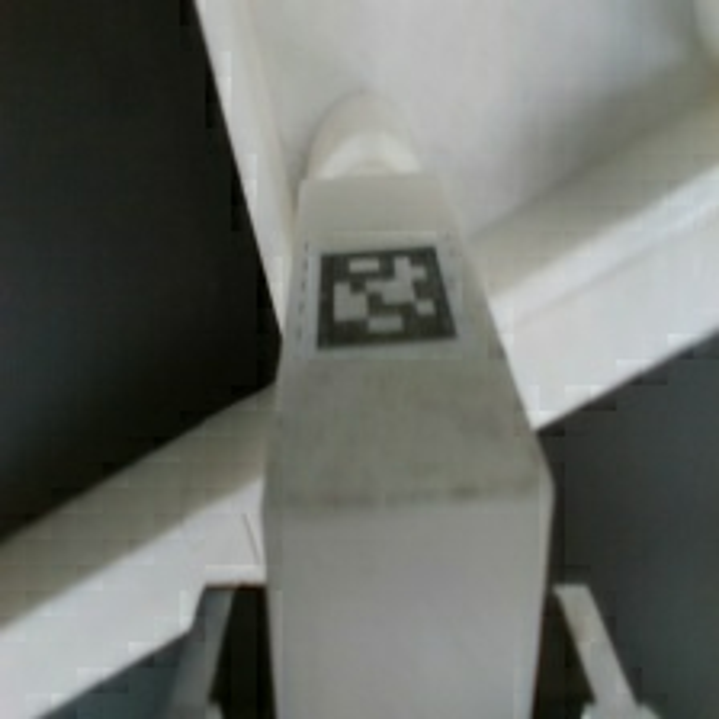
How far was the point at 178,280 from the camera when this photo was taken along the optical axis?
6.09 inches

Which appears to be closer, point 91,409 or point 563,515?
point 91,409

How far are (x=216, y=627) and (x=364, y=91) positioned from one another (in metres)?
0.09

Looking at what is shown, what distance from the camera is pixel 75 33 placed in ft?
0.44

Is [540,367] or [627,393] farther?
[627,393]

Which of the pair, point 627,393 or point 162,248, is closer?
point 162,248

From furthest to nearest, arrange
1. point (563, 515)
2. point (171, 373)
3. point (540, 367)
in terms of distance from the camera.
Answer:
point (563, 515)
point (171, 373)
point (540, 367)

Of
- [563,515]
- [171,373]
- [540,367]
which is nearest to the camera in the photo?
[540,367]

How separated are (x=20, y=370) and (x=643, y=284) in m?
0.18

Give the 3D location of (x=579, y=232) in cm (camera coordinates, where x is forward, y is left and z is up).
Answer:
(13.6, -5.7, 1.8)

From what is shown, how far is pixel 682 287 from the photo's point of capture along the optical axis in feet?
0.45

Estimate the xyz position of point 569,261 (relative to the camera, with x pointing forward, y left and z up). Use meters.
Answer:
(0.133, -0.053, 0.014)

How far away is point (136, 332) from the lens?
158mm

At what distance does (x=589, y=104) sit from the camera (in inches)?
5.85

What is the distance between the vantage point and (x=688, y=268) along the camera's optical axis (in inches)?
5.33

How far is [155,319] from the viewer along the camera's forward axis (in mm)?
157

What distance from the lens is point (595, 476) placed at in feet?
0.61

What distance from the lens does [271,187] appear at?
12.0cm

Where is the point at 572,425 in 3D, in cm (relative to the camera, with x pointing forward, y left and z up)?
(17.9, -7.3, -1.4)

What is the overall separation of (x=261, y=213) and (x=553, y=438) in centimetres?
11.5

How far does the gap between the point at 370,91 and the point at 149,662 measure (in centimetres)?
14.4

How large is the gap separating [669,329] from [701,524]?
3.38 inches

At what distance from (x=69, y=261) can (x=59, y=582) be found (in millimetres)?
53
